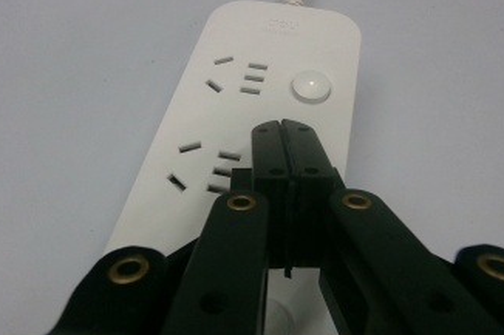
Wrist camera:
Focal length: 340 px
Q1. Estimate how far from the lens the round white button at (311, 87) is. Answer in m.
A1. 0.130 m

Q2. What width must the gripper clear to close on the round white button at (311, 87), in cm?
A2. 1.6 cm

